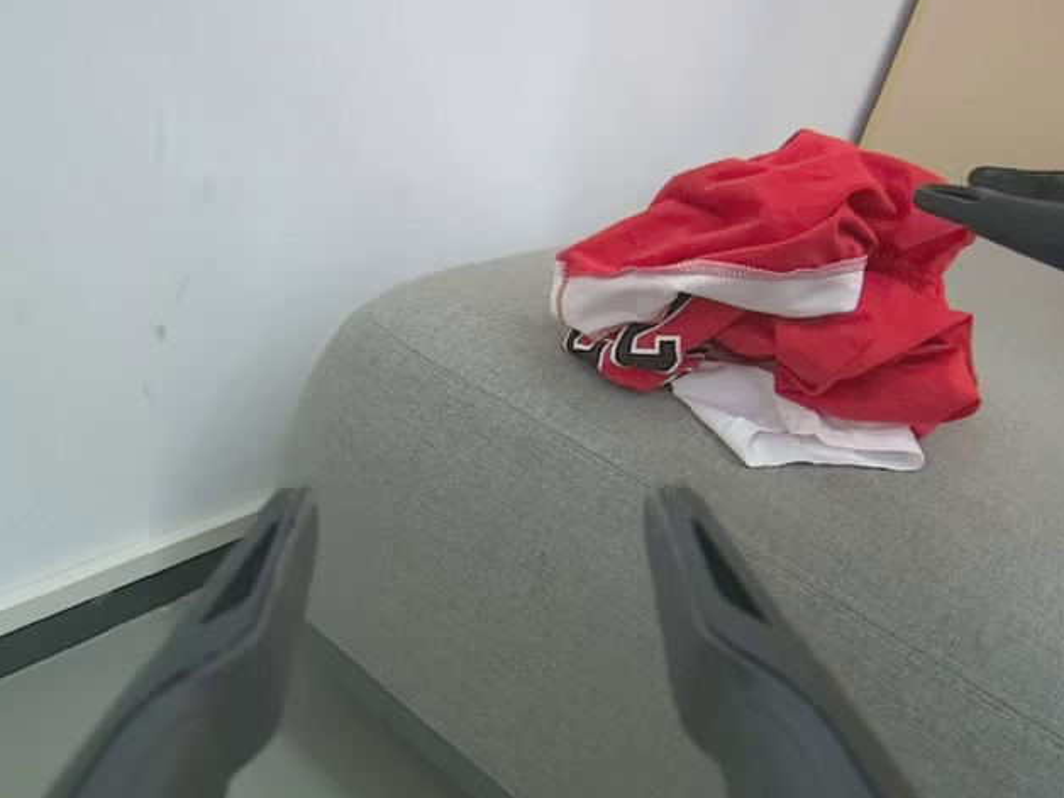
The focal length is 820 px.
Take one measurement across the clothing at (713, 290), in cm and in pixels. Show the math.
Real span ≈ 20.5 cm
Opposite edges: (554, 280), (948, 305)
Span in pixels = sqrt((948 - 554)^2 + (305 - 280)^2) = 395 px
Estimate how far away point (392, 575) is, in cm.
49.4
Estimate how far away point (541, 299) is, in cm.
51.9
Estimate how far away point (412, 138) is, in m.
0.644
